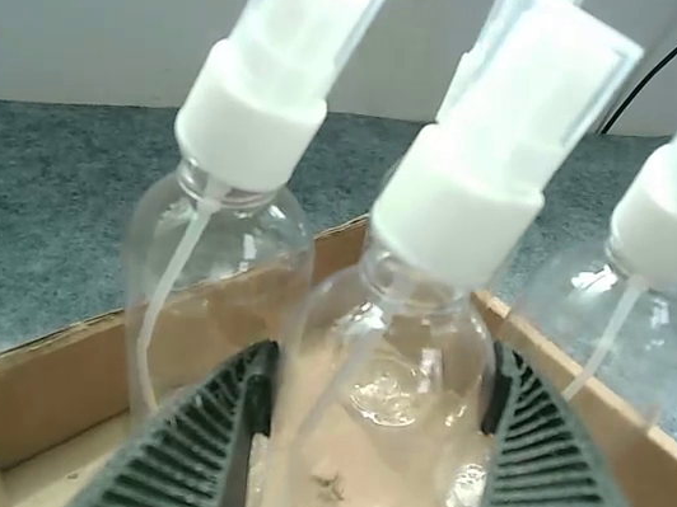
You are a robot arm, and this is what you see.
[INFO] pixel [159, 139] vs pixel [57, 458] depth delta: 0.117 m.
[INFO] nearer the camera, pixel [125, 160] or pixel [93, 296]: Pixel [93, 296].
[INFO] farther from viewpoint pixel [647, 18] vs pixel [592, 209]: Pixel [647, 18].
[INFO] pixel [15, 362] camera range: 0.141 m.
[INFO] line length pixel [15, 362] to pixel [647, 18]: 0.403 m.
